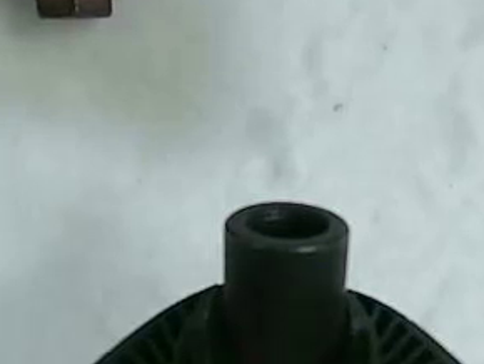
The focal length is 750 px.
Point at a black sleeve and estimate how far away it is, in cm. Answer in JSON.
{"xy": [286, 247], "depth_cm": 11.2}
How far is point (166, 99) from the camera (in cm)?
15.9
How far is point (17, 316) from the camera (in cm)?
17.2
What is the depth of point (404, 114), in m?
0.163
